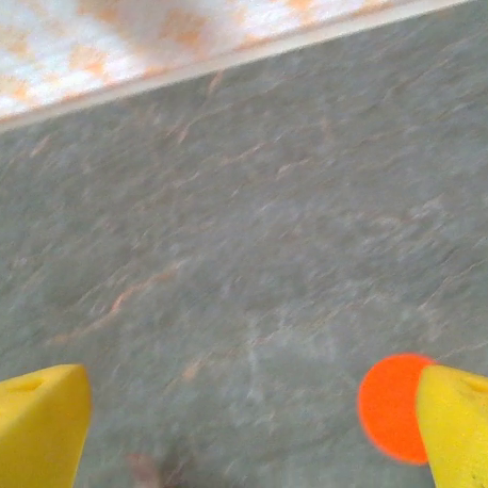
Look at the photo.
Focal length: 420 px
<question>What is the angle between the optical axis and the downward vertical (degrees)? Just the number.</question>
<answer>31</answer>
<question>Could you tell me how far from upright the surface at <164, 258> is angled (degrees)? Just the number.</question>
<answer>90</answer>
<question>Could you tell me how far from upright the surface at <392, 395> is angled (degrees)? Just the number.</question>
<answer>87</answer>
